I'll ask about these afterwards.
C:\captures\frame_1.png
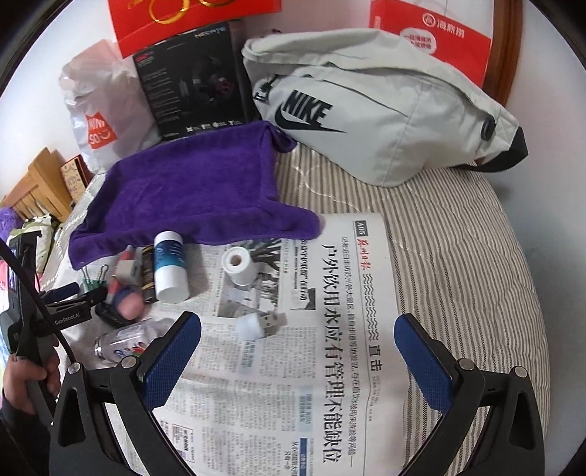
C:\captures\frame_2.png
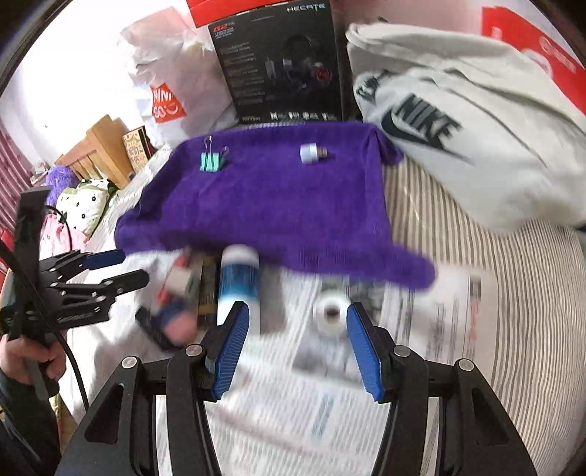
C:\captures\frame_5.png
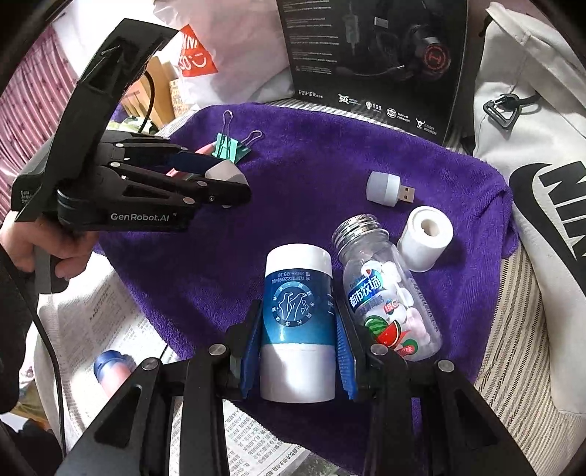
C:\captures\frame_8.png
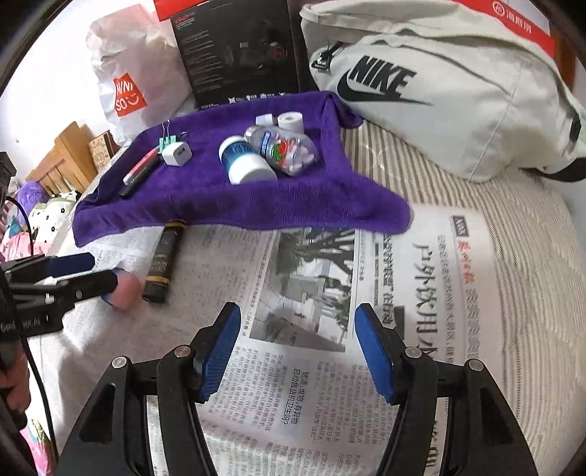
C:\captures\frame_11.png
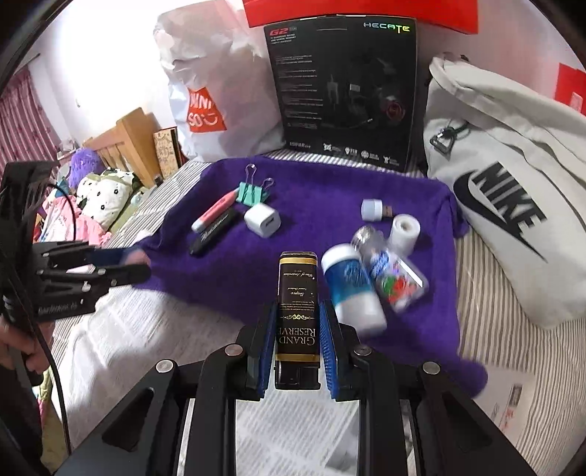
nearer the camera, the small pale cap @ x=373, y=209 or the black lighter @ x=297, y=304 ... the black lighter
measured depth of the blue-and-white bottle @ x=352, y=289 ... 16.2 cm
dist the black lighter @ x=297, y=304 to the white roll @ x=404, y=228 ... 14.1 cm
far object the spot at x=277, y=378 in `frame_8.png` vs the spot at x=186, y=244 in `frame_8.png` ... the spot at x=186, y=244 in `frame_8.png`
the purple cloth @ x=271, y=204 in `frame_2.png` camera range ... 26.4 cm
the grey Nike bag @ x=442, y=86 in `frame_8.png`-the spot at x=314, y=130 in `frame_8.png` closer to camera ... the grey Nike bag @ x=442, y=86 in `frame_8.png`
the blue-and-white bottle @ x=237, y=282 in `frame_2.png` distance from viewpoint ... 17.9 cm
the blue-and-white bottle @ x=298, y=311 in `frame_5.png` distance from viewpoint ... 9.2 cm
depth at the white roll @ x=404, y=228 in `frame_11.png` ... 20.1 cm
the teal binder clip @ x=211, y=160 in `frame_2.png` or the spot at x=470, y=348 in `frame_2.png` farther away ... the teal binder clip @ x=211, y=160 in `frame_2.png`
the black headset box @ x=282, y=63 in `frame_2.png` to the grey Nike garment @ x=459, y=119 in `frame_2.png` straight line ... 27.5 cm
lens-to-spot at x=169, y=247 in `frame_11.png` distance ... 25.8 cm
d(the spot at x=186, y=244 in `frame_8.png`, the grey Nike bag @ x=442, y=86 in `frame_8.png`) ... 28.2 cm
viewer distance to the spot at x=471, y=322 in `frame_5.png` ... 8.2 cm
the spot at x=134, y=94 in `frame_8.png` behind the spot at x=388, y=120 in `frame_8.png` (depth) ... 4.4 cm
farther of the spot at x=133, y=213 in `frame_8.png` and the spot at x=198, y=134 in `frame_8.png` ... the spot at x=198, y=134 in `frame_8.png`
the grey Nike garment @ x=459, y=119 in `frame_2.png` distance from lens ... 16.2 cm
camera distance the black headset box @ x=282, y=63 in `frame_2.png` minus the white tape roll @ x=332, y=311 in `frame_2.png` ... 13.0 cm
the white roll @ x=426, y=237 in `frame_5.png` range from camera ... 10.7 cm
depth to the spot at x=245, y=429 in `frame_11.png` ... 13.3 cm
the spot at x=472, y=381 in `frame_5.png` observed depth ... 6.2 cm
